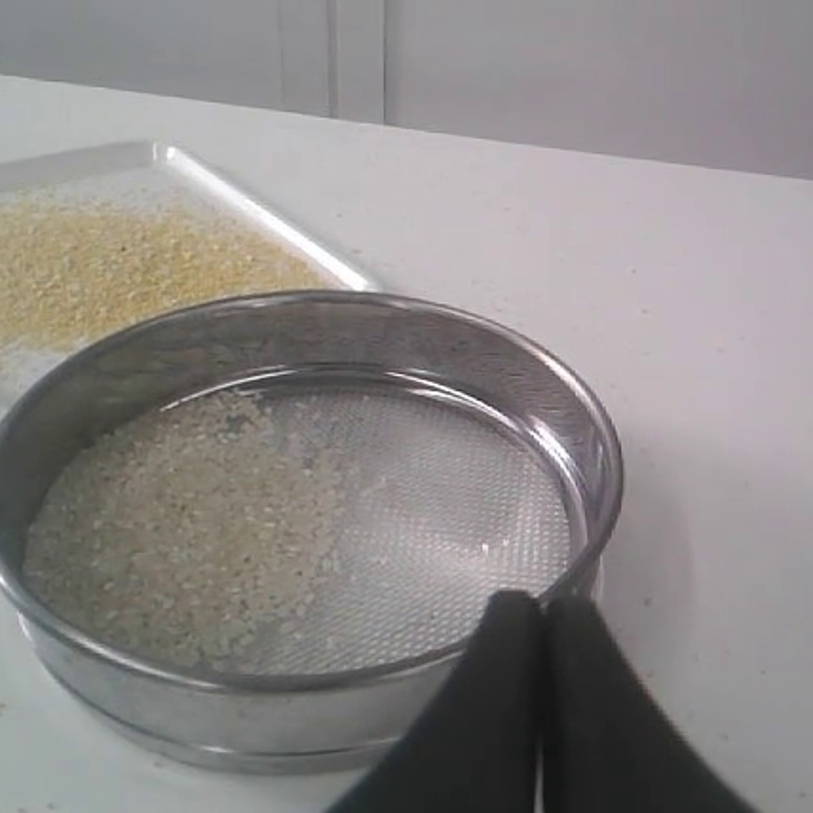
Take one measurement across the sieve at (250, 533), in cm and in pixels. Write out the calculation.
Physical span ≈ 20.7 cm
Opposite edges: (58, 680), (515, 333)
Span in the image = √((515 − 58)² + (680 − 333)²) = 574 px
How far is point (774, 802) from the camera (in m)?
0.289
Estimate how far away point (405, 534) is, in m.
0.361
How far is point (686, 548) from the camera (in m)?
0.374
